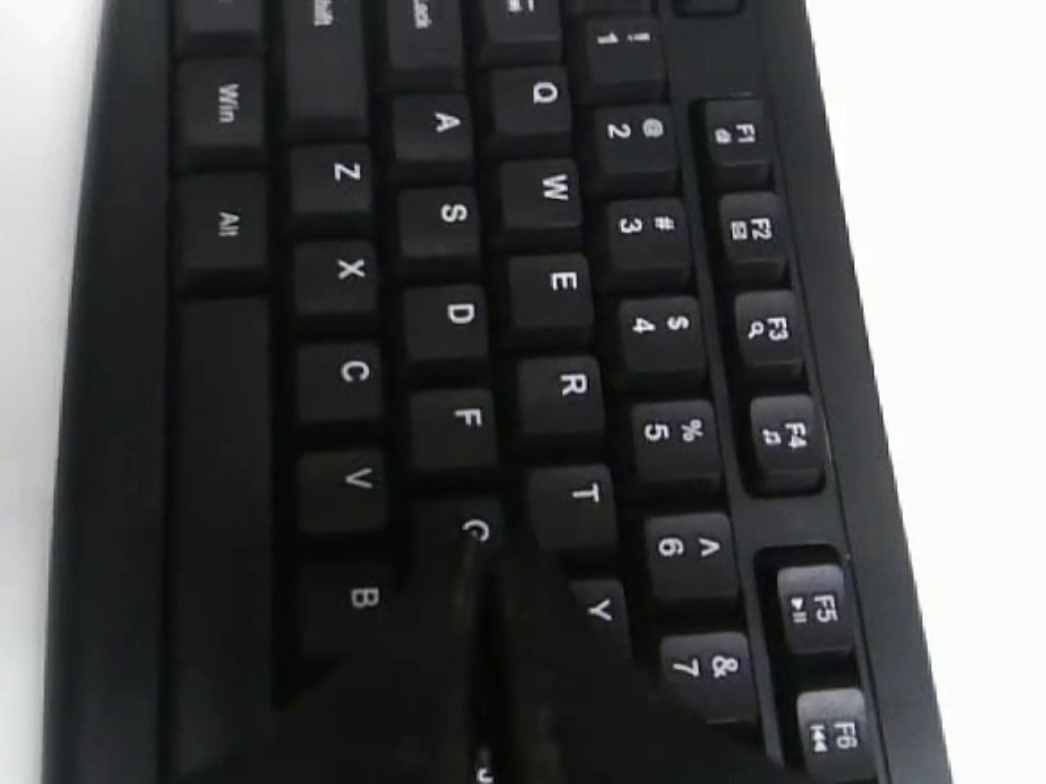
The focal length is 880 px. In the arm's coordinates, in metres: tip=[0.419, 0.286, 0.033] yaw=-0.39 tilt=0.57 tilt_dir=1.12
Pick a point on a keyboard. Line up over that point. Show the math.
Keyboard: at (434, 269)
Spot straight below the gripper: (475, 631)
Error right in the image ≈ -0.007 m
Error up in the image ≈ 0.063 m
Image right, in the arm's axes = (cos(yaw), sin(yaw)) = (cos(-0.39), sin(-0.39)) = (0.925, -0.380)
Image up, in the arm's axes = (-sin(yaw), cos(yaw)) = (0.380, 0.925)
Move = error right × image right + error up × image up = -0.007 × (0.925, -0.380) + 0.063 × (0.380, 0.925) = (0.017, 0.061) m
Goal = tip + move = (0.419, 0.286) + (0.017, 0.061) = (0.436, 0.347) m
Distance to move = √(0.017² + 0.061²) = 0.063 m
Lined up to begin with (within 0.02 m)? 0.063 ≥ 0.02, so no
